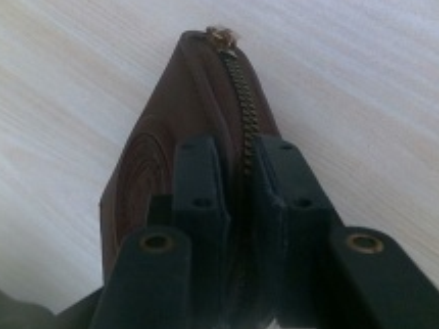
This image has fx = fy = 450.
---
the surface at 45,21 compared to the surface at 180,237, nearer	the surface at 180,237
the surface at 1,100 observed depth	0.220 meters
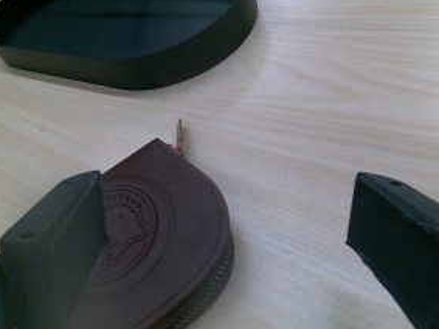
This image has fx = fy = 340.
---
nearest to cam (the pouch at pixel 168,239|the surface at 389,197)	the surface at 389,197
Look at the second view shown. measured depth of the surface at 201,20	0.281 meters
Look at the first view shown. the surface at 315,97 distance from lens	0.205 meters
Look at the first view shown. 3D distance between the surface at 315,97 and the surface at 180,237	0.147 meters
